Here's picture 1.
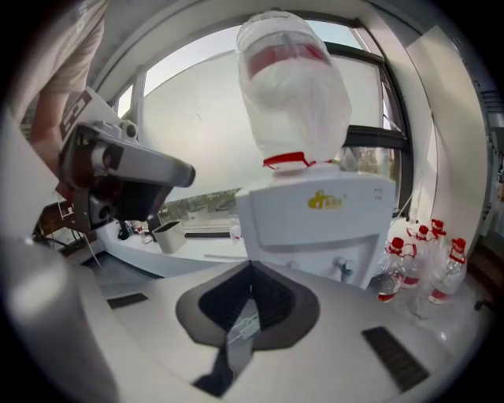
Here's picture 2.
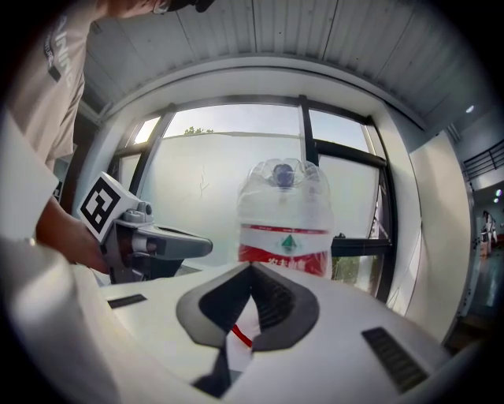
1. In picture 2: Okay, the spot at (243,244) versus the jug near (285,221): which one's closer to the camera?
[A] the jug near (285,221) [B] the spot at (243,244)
A
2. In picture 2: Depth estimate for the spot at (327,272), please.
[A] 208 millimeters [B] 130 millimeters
A
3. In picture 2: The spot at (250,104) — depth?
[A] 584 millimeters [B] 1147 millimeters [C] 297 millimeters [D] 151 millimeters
B
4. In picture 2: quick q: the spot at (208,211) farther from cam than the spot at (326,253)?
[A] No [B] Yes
B
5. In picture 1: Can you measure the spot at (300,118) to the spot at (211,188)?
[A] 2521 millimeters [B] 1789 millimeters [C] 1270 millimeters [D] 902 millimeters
D
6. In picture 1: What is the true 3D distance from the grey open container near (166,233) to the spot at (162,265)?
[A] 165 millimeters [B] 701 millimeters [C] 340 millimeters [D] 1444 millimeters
C
